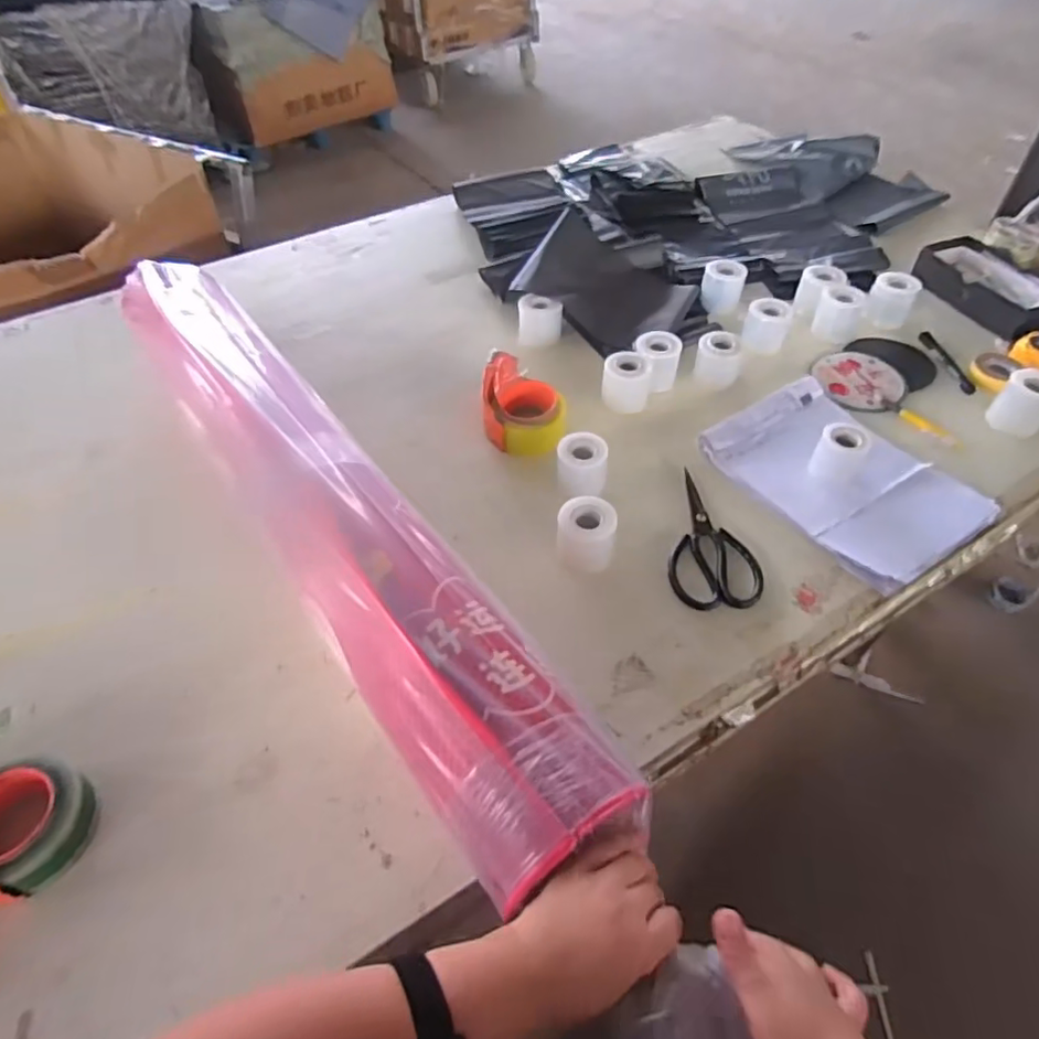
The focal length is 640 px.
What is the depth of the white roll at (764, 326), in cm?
101.9
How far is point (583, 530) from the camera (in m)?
0.727
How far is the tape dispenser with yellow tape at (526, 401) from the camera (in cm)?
92.3
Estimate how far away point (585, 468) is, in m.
0.797
